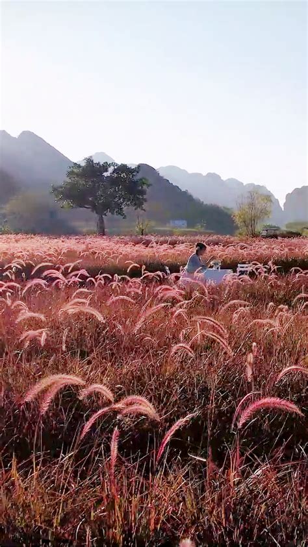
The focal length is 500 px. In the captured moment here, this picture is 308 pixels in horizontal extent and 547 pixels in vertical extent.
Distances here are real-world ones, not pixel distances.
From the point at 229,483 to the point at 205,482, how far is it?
116mm

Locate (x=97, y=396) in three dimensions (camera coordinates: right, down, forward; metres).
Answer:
(-0.34, 0.73, 2.98)

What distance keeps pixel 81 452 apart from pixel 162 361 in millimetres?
1112

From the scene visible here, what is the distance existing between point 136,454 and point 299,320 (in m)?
2.95

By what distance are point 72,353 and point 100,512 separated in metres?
1.88

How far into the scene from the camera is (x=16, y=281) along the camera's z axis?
7.85m

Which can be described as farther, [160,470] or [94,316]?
[94,316]

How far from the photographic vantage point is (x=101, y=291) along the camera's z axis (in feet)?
20.7

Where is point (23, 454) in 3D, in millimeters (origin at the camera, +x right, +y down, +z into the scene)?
(-631, 874, 2410)

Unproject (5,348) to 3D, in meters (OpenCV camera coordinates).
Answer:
(-1.01, 0.51, 3.41)

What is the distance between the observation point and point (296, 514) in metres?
1.98

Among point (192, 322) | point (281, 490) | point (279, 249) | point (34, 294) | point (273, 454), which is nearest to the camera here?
point (281, 490)

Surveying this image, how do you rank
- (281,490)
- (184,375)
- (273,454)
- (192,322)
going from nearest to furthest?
(281,490)
(273,454)
(184,375)
(192,322)

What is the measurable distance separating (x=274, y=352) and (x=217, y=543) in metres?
1.99

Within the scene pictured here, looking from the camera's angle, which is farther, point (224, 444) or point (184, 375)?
point (184, 375)

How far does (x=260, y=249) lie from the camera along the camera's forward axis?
12328mm

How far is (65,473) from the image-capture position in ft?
7.35

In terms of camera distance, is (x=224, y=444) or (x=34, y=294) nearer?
(x=224, y=444)

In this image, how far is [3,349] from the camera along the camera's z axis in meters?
3.69

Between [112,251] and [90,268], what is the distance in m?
2.18

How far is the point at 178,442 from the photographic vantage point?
262 cm

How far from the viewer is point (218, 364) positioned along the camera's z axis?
3330 mm

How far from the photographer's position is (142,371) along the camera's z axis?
327cm
